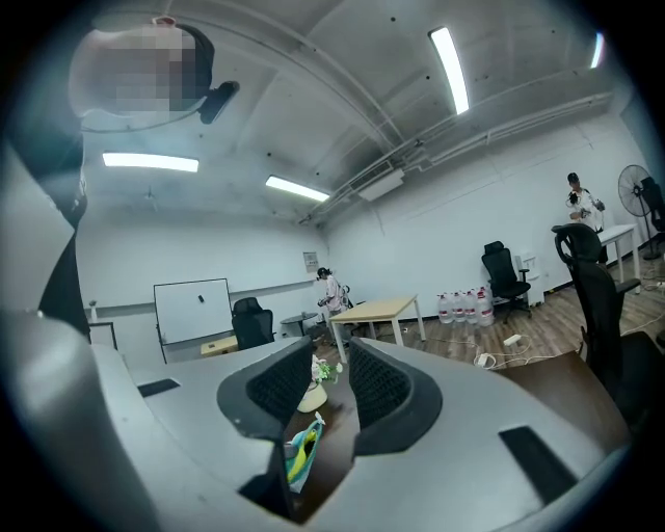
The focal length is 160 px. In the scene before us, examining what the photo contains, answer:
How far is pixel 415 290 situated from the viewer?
3051 mm

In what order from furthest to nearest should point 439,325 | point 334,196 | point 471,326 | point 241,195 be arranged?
point 334,196, point 241,195, point 439,325, point 471,326

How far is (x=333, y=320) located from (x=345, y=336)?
130.9 cm

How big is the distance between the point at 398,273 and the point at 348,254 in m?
1.453

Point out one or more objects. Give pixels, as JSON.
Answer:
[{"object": "pouch", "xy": [301, 449]}]

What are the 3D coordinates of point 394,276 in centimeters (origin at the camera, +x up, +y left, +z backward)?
(-31.5, -140.6, -337.5)

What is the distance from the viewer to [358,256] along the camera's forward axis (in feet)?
13.114

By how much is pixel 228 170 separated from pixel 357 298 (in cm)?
403.3

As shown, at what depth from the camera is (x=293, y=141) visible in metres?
2.145

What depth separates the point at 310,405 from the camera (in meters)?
0.440

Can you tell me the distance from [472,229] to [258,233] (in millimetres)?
4324

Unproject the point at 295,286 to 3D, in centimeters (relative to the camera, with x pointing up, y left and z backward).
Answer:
(-56.6, 87.4, -371.1)

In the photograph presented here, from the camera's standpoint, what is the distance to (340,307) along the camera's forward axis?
3078 millimetres

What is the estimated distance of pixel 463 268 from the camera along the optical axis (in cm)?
237.1

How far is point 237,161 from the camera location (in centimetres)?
212.6

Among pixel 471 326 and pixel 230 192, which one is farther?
pixel 230 192

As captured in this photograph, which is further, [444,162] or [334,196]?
[334,196]

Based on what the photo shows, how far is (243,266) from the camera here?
2942 mm
